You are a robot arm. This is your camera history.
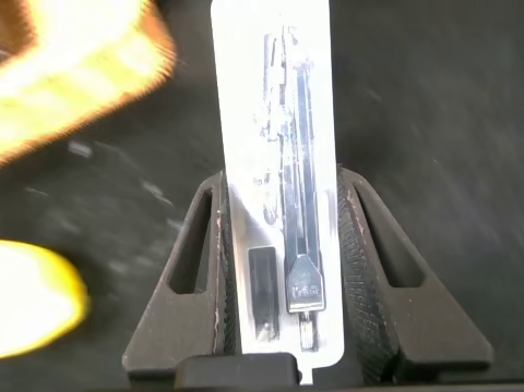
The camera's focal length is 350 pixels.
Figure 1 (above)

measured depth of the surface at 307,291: 117 millimetres
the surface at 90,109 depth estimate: 221 millimetres
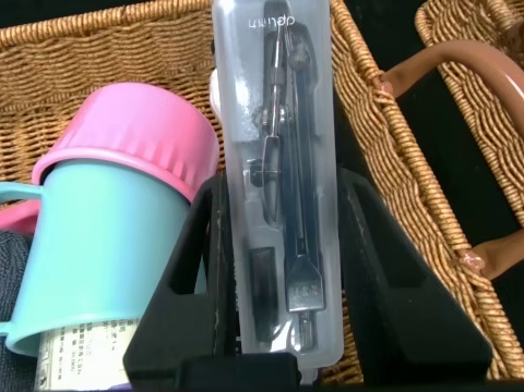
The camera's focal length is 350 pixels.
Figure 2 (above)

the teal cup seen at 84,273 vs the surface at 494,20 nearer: the teal cup seen at 84,273
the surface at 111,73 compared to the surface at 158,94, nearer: the surface at 158,94
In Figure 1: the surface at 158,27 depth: 227 millimetres
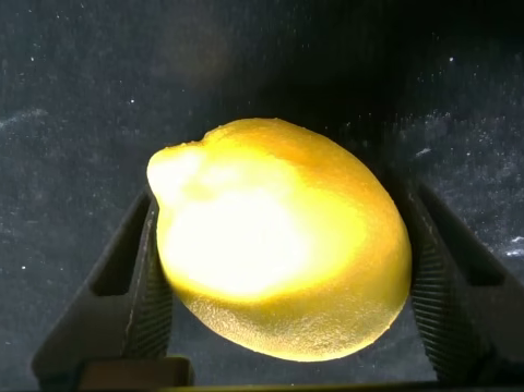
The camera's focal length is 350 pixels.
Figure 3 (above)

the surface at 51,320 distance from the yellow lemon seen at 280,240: 166 millimetres
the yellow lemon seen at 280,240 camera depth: 79 millimetres
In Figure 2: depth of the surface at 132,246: 132 millimetres
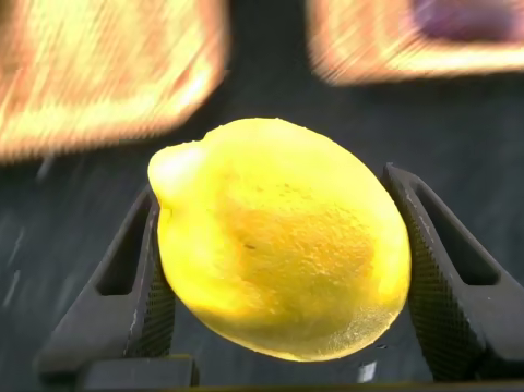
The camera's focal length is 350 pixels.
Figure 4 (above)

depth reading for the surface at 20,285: 198 millimetres
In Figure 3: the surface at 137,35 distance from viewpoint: 99 millimetres
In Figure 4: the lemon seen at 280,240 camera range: 81 millimetres
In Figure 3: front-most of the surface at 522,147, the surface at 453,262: the surface at 453,262
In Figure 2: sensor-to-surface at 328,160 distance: 113 millimetres
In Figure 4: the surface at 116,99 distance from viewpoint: 193 millimetres
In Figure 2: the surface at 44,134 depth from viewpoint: 238 millimetres
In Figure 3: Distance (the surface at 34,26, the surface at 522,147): 162 millimetres
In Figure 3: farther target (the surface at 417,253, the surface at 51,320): the surface at 51,320
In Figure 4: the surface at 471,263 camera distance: 86 millimetres
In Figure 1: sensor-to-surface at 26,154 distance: 228 millimetres
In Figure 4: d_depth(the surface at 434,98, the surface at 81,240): 89 millimetres
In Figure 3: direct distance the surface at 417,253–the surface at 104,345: 78 millimetres
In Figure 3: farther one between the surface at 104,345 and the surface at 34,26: the surface at 34,26
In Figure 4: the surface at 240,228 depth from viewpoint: 81 millimetres
